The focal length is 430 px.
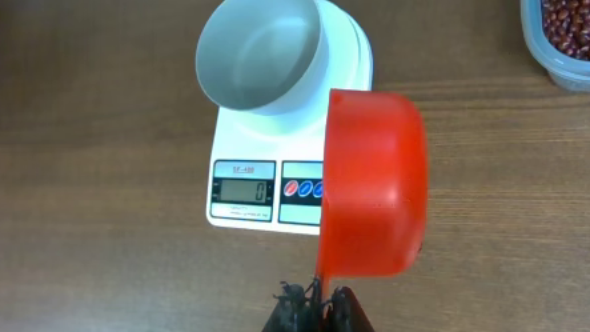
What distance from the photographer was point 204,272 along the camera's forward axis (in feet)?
1.41

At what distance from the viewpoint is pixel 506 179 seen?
1.076 feet

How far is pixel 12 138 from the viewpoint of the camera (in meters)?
0.61

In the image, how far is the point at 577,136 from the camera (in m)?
0.31

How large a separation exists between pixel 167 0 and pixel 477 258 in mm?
466

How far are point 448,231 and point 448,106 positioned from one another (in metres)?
0.11

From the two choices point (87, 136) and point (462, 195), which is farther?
point (87, 136)

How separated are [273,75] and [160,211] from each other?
19.4 centimetres

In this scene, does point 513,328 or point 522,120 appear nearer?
point 513,328

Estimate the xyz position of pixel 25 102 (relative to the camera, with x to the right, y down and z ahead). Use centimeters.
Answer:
(-37.3, -9.0, 62.1)

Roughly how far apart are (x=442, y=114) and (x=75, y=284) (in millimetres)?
431

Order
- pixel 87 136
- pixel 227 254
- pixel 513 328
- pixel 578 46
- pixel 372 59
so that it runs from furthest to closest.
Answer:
1. pixel 87 136
2. pixel 227 254
3. pixel 372 59
4. pixel 513 328
5. pixel 578 46

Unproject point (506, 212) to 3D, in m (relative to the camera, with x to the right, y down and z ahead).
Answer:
(0.163, 0.036, 0.323)

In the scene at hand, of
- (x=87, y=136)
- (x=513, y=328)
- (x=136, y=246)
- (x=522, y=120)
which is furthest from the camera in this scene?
(x=87, y=136)

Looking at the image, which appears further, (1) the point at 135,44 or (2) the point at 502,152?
(1) the point at 135,44

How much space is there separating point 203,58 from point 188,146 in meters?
0.12

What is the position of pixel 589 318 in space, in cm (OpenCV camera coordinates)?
(20.2, 10.5, 28.5)

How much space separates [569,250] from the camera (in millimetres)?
299

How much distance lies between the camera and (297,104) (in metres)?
0.37

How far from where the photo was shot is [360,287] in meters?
0.36

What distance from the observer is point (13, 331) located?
0.52 m

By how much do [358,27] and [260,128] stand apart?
0.425 ft

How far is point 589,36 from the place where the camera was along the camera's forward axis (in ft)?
0.91
